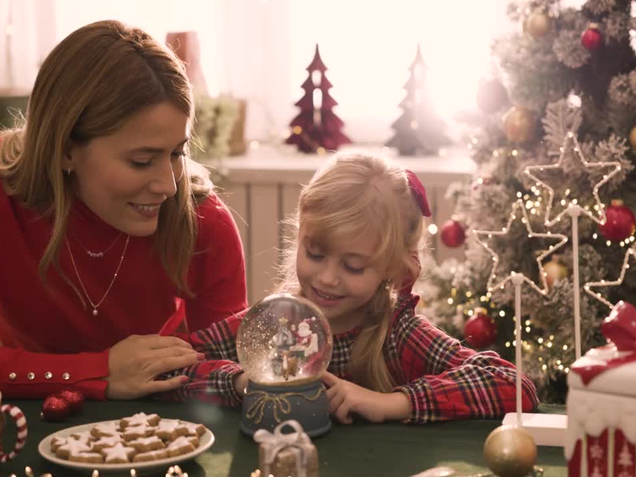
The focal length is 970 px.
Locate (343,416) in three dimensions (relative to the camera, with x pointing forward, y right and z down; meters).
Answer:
(1.42, 0.04, 0.26)

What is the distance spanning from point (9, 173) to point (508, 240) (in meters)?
1.41

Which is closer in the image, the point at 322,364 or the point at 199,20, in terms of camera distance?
the point at 322,364

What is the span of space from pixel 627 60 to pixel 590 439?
177 centimetres

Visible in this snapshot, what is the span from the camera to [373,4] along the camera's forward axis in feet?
12.2

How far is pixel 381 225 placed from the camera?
1.68 m

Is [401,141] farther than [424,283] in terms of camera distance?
Yes

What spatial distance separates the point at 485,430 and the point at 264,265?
89.1 inches

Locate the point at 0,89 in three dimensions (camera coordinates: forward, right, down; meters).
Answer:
(3.63, -1.19, -0.56)

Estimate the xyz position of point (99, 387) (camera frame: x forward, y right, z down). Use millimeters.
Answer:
(1578, -356, 243)

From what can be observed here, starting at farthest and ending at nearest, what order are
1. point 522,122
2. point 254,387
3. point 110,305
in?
point 522,122 > point 110,305 > point 254,387

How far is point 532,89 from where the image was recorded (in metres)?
2.66

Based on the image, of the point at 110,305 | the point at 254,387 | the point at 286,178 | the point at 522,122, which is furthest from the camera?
the point at 286,178

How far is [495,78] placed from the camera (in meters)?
2.82

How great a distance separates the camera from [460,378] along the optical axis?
4.85 feet

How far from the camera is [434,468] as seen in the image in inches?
47.5

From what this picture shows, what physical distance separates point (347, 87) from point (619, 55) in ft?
4.62

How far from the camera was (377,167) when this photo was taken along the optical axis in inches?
68.1

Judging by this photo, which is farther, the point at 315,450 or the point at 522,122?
the point at 522,122

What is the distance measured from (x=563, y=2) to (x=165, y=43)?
1.43 m

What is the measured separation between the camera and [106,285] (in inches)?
77.6

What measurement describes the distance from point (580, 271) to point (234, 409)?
4.41 feet

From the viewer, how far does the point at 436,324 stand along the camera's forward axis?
2.92 metres
